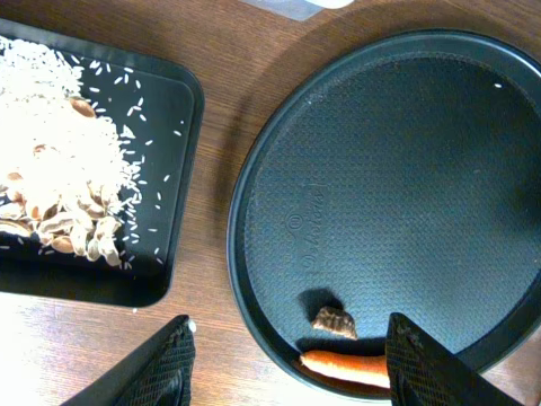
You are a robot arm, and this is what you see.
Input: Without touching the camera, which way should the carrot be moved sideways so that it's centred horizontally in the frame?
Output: Left.
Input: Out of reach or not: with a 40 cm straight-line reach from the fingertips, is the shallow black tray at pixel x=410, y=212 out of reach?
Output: No.
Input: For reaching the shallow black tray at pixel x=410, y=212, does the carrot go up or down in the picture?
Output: Up.
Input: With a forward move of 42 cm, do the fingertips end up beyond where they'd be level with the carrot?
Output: Yes.
